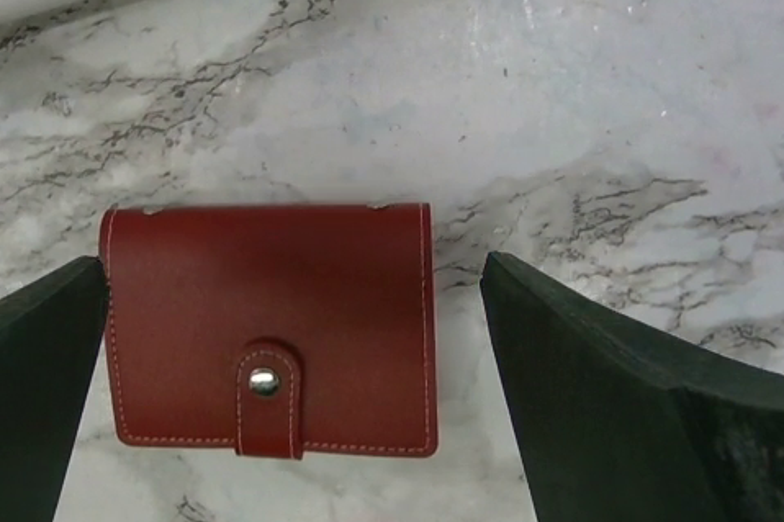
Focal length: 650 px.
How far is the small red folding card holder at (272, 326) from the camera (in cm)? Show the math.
Actual size ≈ 7.7 cm
Edges: (267, 207), (270, 456)
Size in the image = √((270 - 267)² + (456 - 207)²) = 249 px
Depth = focal length × actual size / size in the image = 650 × 7.7 / 249 = 20.1 cm
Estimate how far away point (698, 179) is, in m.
0.20
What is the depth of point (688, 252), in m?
0.20
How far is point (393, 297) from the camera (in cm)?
18.9
